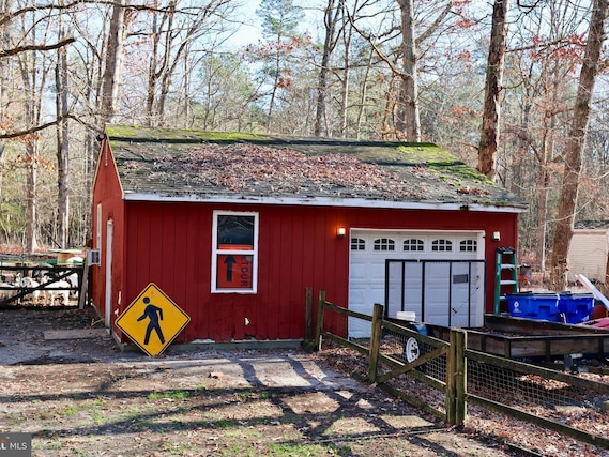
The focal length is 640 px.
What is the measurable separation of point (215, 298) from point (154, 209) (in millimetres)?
1882

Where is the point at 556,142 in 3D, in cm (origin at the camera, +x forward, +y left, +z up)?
(3332, -1296, 441)

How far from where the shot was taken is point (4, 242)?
4195 cm

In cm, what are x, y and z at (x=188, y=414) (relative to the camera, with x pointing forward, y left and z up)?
(725, 130, -210)

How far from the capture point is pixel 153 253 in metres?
11.1

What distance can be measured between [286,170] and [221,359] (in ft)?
12.9

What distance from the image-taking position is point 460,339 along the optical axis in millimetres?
7240

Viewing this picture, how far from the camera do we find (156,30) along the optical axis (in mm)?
29965

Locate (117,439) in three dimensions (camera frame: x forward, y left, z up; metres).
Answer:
(6.28, 1.83, -2.06)

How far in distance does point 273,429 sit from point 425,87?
72.5 ft

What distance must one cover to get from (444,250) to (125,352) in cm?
645

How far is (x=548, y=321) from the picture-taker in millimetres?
10922

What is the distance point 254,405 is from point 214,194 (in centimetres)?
420

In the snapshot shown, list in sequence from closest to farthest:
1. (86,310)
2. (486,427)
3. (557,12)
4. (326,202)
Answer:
(486,427) < (326,202) < (86,310) < (557,12)

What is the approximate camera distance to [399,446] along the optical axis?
635cm

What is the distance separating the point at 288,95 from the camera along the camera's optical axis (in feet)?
123

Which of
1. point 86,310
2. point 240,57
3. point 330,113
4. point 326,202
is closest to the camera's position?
point 326,202

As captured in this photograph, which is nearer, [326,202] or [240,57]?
[326,202]

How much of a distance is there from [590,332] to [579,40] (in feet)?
47.3

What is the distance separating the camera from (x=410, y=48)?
20025 millimetres

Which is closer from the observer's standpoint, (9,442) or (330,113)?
(9,442)

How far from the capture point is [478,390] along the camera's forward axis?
928 centimetres
